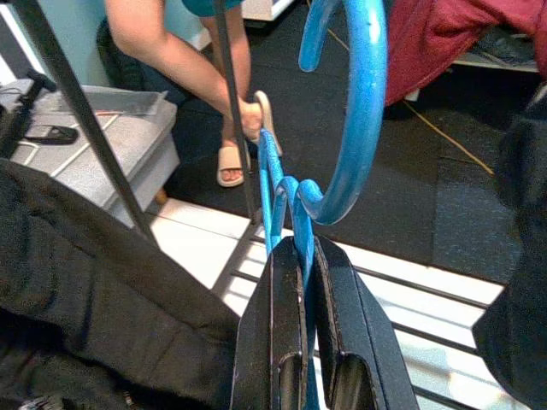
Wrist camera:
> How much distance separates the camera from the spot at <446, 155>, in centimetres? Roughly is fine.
about 115 centimetres
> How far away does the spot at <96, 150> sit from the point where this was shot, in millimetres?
about 365 millimetres
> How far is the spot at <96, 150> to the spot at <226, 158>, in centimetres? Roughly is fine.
about 75 centimetres
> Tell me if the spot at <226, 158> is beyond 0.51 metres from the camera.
yes
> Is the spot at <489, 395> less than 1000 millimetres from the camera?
yes
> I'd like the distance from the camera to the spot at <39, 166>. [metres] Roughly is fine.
about 0.71 metres
